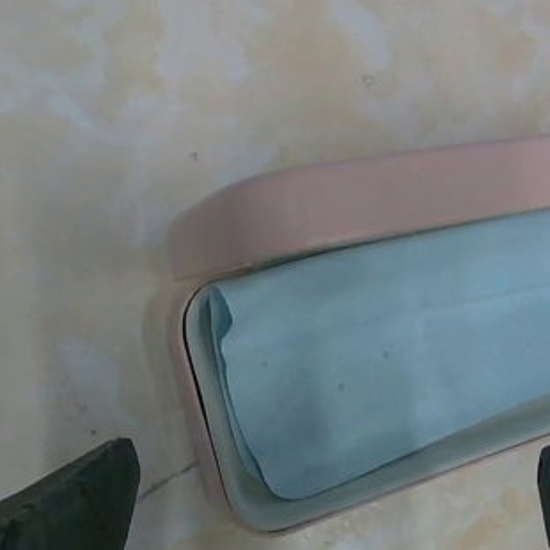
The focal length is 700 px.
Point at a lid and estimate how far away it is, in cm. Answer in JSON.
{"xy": [295, 212], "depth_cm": 11.5}
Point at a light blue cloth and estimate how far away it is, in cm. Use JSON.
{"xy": [357, 353], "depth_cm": 20.7}
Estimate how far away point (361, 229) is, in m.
0.118
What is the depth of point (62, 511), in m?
0.112
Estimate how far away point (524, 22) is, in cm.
24.5
